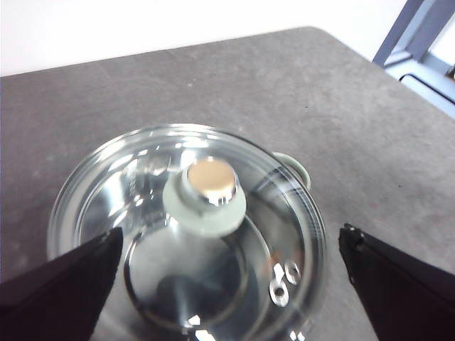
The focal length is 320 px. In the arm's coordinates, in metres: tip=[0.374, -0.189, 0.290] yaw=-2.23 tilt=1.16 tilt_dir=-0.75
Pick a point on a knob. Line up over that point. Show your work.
Knob: pixel (207, 192)
Going straight down, the gripper lands: below the image
Offset right in the image ≈ -0.003 m
Offset up in the image ≈ 0.091 m
Image right, in the arm's axes = (cos(yaw), sin(yaw)) = (cos(-2.23), sin(-2.23)) = (-0.612, -0.790)
Image up, in the arm's axes = (-sin(yaw), cos(yaw)) = (0.790, -0.612)
Move = offset right · image right + offset up · image up = -0.003 · (-0.612, -0.790) + 0.091 · (0.790, -0.612) = (0.074, -0.053) m
New position = tip + move = (0.374, -0.189) + (0.074, -0.053) = (0.448, -0.242) m
Distance to move = √(0.074² + (-0.053)²) = 0.091 m
Already lined up (within 0.02 m)? 0.091 ≥ 0.02, so no
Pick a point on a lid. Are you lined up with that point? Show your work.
Lid: pixel (188, 227)
Going straight down, the gripper lands: below the image
Offset right in the image ≈ -0.014 m
Offset up in the image ≈ 0.077 m
Image right, in the arm's axes = (cos(yaw), sin(yaw)) = (cos(-2.23), sin(-2.23)) = (-0.612, -0.790)
Image up, in the arm's axes = (-sin(yaw), cos(yaw)) = (0.790, -0.612)
Move = offset right · image right + offset up · image up = -0.014 · (-0.612, -0.790) + 0.077 · (0.790, -0.612) = (0.069, -0.036) m
New position = tip + move = (0.374, -0.189) + (0.069, -0.036) = (0.443, -0.225) m
Distance to move = √(0.069² + (-0.036)²) = 0.078 m
Lined up (within 0.02 m)? 0.078 ≥ 0.02, so no
